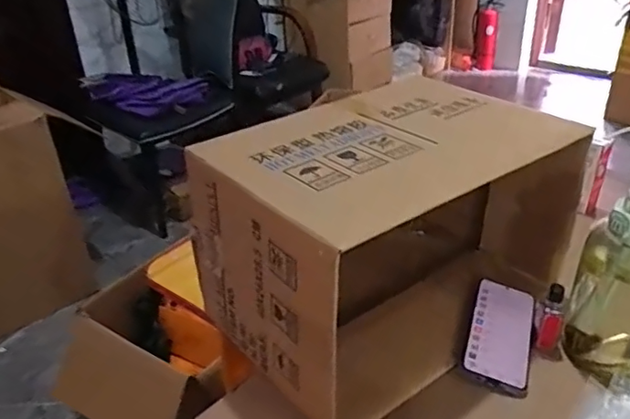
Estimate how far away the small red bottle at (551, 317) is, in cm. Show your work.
Edge pixels: (553, 283), (548, 352)
Physical size across the view: about 8.3 cm
Size in pixels = sqrt((553 - 548)^2 + (352 - 283)^2) = 69 px
Focal length: about 570 px
Distance = focal length * physical size / size in pixels = 570 * 8.3 / 69 = 68.6 cm
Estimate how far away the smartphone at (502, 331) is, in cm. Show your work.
Edge pixels: (516, 289), (493, 390)
Physical size across the view: about 12.7 cm
Size in pixels = sqrt((516 - 493)^2 + (390 - 289)^2) = 104 px
Distance = focal length * physical size / size in pixels = 570 * 12.7 / 104 = 69.6 cm
